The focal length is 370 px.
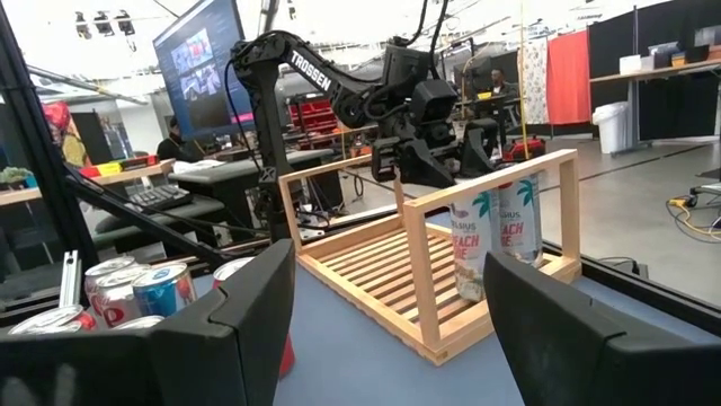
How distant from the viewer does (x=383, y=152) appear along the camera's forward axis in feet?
1.516

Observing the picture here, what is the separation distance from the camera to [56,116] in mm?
2938

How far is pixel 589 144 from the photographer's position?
5.786 metres

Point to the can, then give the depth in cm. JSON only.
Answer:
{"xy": [468, 254], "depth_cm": 42.9}

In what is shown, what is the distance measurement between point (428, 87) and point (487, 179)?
0.519 feet

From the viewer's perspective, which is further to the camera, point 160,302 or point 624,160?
point 624,160

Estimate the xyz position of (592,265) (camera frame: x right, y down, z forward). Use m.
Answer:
(0.291, 0.075, 0.466)

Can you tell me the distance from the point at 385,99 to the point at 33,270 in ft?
11.650

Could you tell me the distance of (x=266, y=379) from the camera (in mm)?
69

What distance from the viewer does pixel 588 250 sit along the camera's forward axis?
2.465 metres

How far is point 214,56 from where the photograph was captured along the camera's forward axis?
4.098ft

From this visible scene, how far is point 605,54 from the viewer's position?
486.3cm

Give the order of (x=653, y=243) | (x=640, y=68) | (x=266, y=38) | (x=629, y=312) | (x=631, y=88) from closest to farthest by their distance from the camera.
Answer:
(x=629, y=312)
(x=266, y=38)
(x=653, y=243)
(x=640, y=68)
(x=631, y=88)

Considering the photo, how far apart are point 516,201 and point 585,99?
5.806 metres

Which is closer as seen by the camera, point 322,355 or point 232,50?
point 322,355

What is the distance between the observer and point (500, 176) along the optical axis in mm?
370

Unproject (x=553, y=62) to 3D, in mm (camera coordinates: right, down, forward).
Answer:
(2761, -2117, 5316)

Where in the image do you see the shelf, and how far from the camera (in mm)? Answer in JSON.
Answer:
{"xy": [372, 276], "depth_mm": 580}

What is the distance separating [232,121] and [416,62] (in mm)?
958
